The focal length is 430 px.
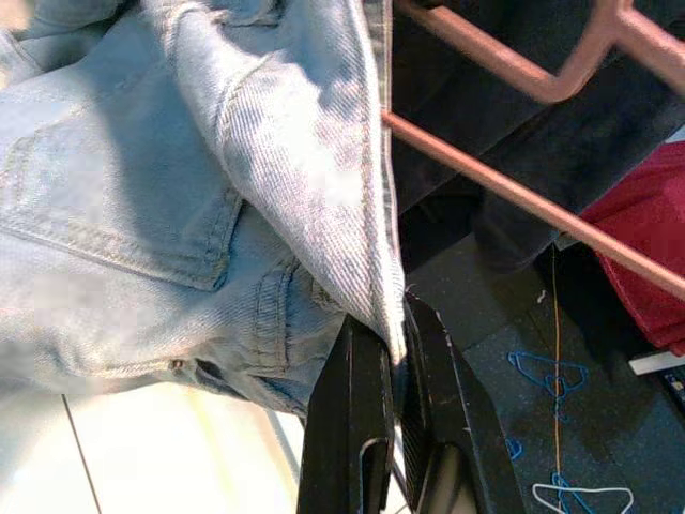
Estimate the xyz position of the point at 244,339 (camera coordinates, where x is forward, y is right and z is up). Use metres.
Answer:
(0.120, -0.027, -0.025)

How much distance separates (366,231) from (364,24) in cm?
5.1

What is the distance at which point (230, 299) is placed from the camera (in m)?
0.122

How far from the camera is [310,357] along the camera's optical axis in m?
0.117

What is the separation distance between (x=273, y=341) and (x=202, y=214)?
4.8 cm

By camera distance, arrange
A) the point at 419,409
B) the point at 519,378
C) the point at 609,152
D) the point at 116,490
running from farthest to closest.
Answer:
1. the point at 519,378
2. the point at 116,490
3. the point at 609,152
4. the point at 419,409

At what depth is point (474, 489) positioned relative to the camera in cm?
6.3

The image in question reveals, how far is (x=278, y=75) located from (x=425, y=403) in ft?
0.274

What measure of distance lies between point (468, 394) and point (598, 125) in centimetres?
31.8

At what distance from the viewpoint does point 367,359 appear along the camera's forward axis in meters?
0.077

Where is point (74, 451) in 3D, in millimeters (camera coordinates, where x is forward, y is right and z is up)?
(626, -392, -292)

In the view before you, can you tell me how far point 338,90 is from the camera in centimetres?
10.0

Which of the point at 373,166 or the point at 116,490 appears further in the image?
the point at 116,490

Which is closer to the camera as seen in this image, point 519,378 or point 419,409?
point 419,409

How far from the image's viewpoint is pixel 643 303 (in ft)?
3.426

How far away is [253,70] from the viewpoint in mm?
111

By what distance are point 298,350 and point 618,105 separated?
308mm

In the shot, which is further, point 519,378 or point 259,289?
point 519,378

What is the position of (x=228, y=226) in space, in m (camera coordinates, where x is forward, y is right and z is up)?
(0.130, -0.035, 0.007)

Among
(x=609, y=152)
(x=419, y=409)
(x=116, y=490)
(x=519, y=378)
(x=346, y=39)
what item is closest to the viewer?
(x=419, y=409)

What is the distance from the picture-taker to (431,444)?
68 mm

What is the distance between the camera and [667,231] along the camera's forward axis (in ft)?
3.298

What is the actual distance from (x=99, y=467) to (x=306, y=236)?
72.5 cm
